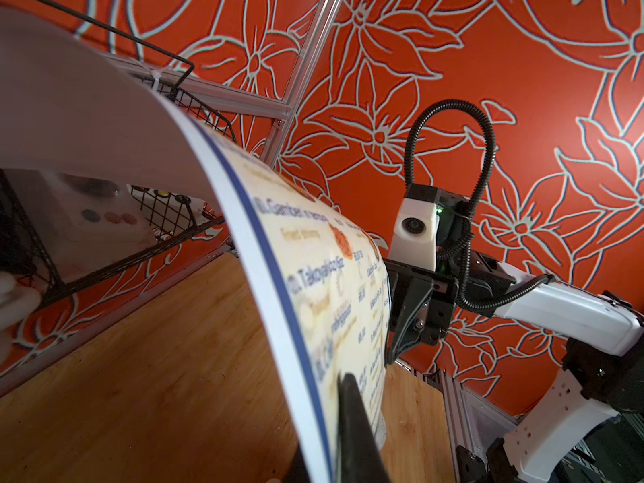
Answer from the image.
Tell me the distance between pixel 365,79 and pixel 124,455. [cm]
Best guess: 76.0 centimetres.

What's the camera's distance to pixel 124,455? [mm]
Depth: 375 millimetres.

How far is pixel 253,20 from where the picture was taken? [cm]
44.6 centimetres.

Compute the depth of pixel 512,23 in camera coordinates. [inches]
It's roughly 20.3 inches from the lens.

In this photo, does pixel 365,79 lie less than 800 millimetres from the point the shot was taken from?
Yes

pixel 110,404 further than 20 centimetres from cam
Yes

